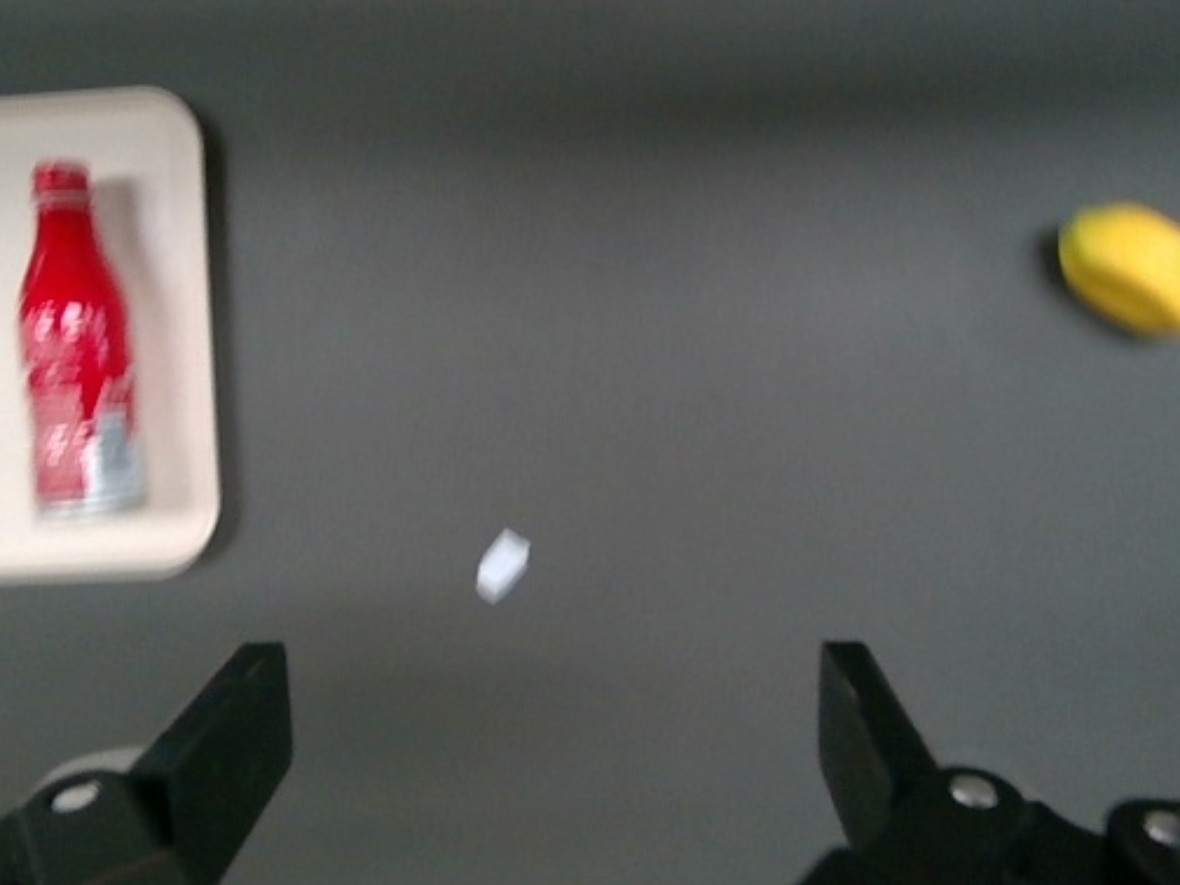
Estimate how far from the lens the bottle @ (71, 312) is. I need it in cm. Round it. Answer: Roughly 48 cm.
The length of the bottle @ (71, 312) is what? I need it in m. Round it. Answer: Roughly 0.20 m.
